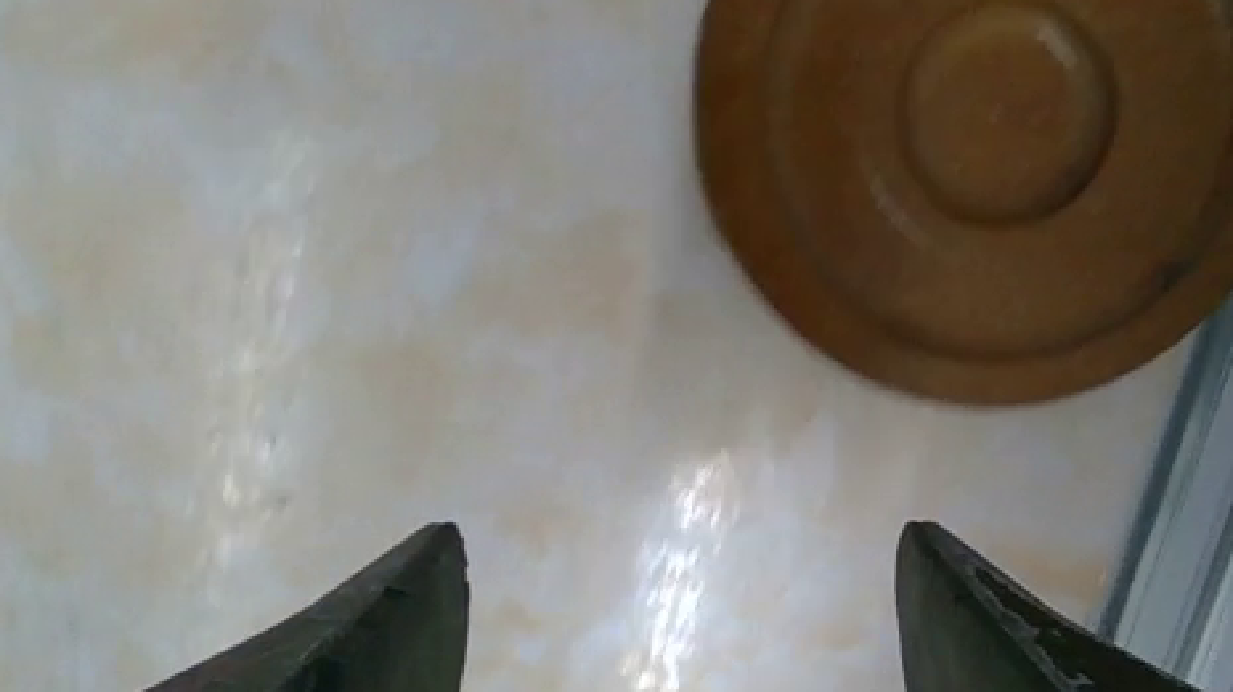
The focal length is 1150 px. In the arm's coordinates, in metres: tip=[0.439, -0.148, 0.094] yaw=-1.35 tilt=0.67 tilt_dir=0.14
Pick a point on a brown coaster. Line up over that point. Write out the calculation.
Brown coaster: pixel (1003, 59)
Spot straight below the gripper: (661, 414)
Offset right in the picture ≈ 0.062 m
Offset up in the picture ≈ 0.067 m
Picture right, in the arm's axes = (cos(yaw), sin(yaw)) = (cos(-1.35), sin(-1.35)) = (0.219, -0.976)
Picture up, in the arm's axes = (-sin(yaw), cos(yaw)) = (0.976, 0.219)
Move = offset right × picture right + offset up × picture up = 0.062 × (0.219, -0.976) + 0.067 × (0.976, 0.219) = (0.079, -0.046) m
Target = tip + move = (0.439, -0.148) + (0.079, -0.046) = (0.518, -0.194) m
Length of the move = √(0.079² + (-0.046)²) = 0.091 m
Lined up to begin with (within 0.02 m)? 0.091 ≥ 0.02, so no
